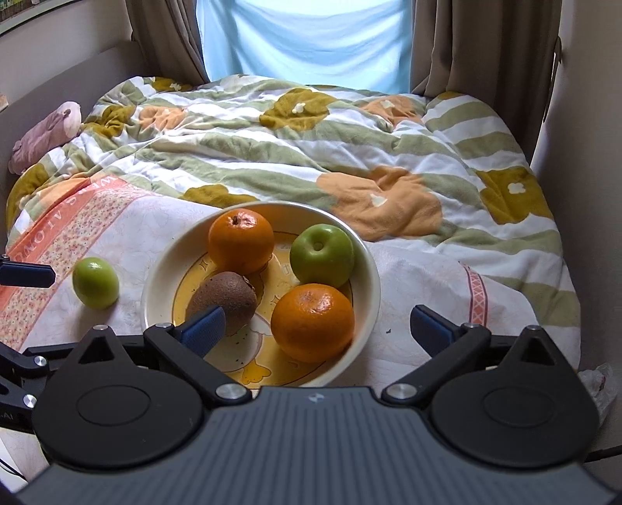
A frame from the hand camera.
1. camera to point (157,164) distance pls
~81.4 centimeters
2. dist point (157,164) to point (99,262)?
~70.2 centimeters
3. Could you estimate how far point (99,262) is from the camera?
~23.3 centimeters
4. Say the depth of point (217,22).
~120.1 centimeters
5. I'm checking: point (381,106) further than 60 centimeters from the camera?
yes
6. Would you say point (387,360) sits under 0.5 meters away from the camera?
yes
